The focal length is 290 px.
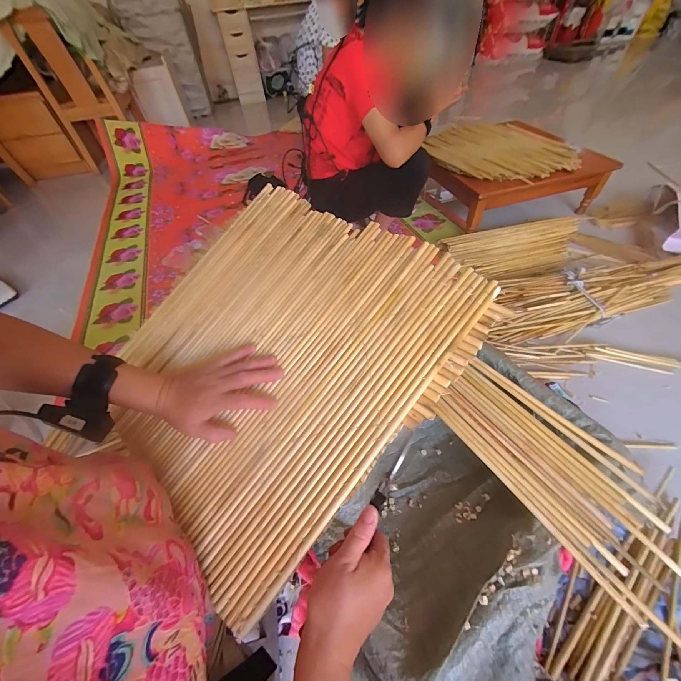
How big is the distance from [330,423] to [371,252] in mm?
253

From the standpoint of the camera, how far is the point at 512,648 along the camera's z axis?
0.37 metres

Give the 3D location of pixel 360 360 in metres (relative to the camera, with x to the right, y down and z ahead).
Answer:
(0.025, 0.025, 0.368)

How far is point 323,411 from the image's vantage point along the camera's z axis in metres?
0.35

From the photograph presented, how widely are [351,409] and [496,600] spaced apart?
318mm

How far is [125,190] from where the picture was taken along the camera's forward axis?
198.4cm

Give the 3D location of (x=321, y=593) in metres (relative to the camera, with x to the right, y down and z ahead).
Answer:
(-0.018, 0.231, 0.266)

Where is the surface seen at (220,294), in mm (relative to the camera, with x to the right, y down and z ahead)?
(-206, -78, 498)

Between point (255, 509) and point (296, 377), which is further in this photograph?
point (296, 377)

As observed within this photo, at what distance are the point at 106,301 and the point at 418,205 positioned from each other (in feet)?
5.31

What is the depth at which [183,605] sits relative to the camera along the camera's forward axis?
0.26 meters

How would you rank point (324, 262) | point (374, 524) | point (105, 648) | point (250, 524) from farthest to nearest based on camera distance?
point (324, 262), point (250, 524), point (374, 524), point (105, 648)

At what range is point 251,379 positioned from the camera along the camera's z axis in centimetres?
38.2

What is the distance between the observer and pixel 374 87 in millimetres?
867

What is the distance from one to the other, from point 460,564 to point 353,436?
29.2 cm

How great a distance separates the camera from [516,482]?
17.93 inches

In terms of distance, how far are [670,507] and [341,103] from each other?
1.38 m

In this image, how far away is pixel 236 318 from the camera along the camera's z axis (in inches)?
18.40

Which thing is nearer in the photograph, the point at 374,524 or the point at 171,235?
the point at 374,524

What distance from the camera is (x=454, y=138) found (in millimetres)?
1475

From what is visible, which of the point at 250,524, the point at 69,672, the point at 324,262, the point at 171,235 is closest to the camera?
the point at 69,672

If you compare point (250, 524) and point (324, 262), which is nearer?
point (250, 524)

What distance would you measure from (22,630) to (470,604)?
447mm
